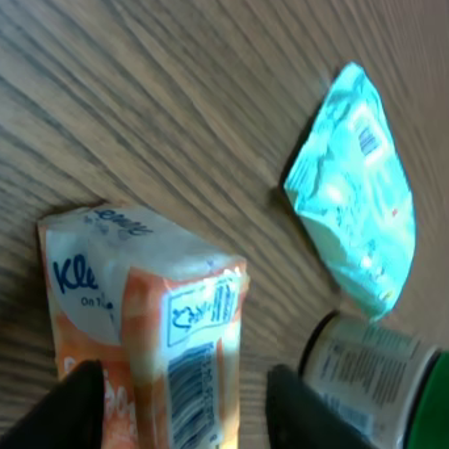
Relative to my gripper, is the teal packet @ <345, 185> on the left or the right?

right

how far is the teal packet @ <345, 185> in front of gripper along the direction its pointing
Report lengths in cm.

11.2 cm

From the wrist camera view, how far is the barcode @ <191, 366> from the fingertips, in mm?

14 mm

